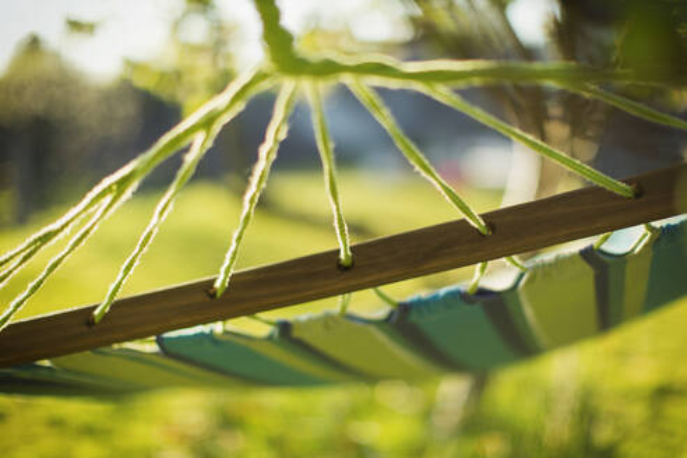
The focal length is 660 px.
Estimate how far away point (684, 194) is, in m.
0.567
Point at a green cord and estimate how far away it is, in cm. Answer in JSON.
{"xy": [259, 179], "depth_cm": 55.6}
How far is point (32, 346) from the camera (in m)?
0.629
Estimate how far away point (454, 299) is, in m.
0.742
